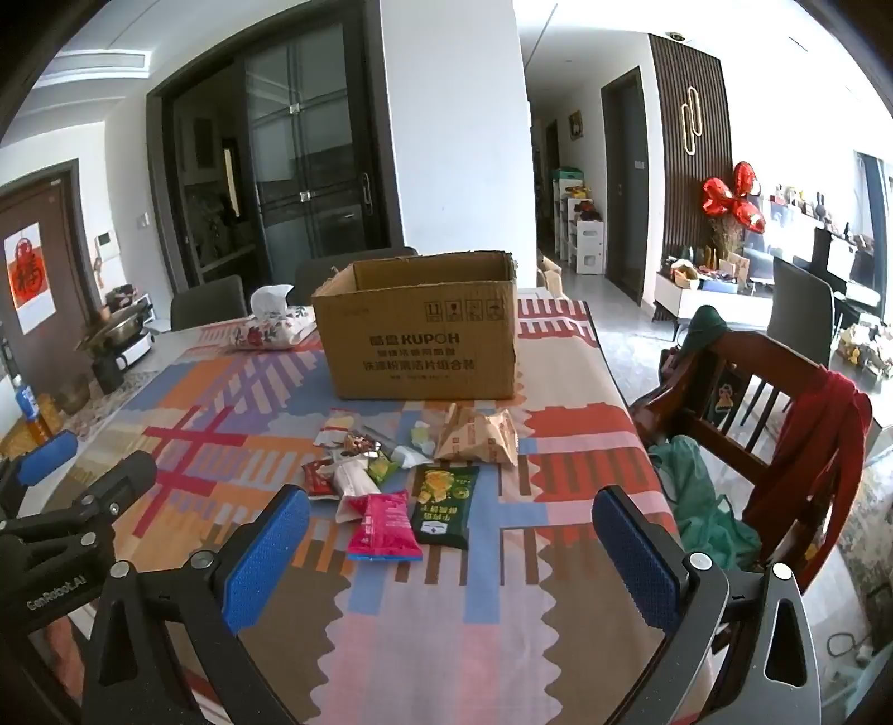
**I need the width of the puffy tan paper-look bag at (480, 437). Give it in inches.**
1.8 inches, roughly.

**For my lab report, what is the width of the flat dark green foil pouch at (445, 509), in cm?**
I'd say 4.7 centimeters.

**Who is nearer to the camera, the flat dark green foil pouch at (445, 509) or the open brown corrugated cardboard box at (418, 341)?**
The flat dark green foil pouch is closer.

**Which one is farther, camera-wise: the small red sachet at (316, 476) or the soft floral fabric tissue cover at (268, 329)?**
The soft floral fabric tissue cover is further.

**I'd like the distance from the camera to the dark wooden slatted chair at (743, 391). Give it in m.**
Looks like 0.405 meters.

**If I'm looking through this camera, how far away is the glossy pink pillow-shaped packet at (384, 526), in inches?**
Depth: 9.6 inches.

